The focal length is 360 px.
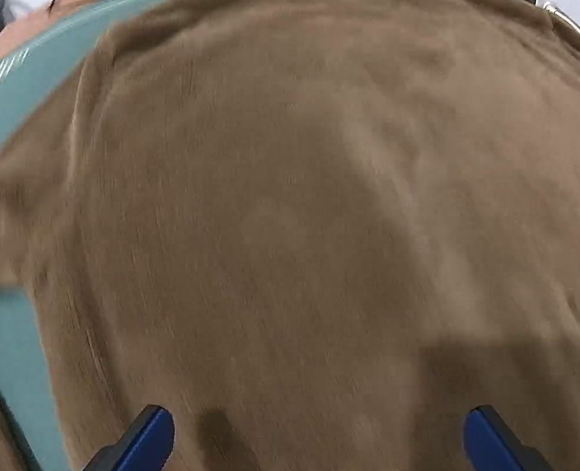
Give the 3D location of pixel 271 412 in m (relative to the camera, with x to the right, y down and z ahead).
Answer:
(-0.008, 0.068, 0.129)

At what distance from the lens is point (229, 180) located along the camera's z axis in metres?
0.182

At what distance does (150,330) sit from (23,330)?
89mm

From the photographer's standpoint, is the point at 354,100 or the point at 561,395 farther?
the point at 354,100

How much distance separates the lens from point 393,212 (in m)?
0.171

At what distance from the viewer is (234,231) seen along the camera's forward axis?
167 mm

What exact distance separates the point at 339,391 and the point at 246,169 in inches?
4.61

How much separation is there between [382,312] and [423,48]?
21.9cm

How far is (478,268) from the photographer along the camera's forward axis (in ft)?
0.514

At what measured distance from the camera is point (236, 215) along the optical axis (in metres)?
0.172

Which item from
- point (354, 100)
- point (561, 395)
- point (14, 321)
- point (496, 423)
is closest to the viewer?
point (496, 423)

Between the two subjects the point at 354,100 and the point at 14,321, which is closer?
the point at 14,321

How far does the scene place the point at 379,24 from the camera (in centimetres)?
26.2

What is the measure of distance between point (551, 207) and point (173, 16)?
32.1cm

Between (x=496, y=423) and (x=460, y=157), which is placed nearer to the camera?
(x=496, y=423)

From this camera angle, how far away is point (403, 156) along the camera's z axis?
0.619 ft

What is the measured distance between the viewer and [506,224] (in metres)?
0.169

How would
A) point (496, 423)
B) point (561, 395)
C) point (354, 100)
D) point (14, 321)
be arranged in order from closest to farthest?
1. point (496, 423)
2. point (561, 395)
3. point (14, 321)
4. point (354, 100)

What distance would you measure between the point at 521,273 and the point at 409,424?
0.096 m

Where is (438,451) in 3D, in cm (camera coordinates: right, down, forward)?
(6.0, 8.6, 11.8)

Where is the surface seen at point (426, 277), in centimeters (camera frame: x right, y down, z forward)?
(6.1, 1.8, 15.5)

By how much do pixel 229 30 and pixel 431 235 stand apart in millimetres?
225

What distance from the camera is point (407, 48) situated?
24.5cm
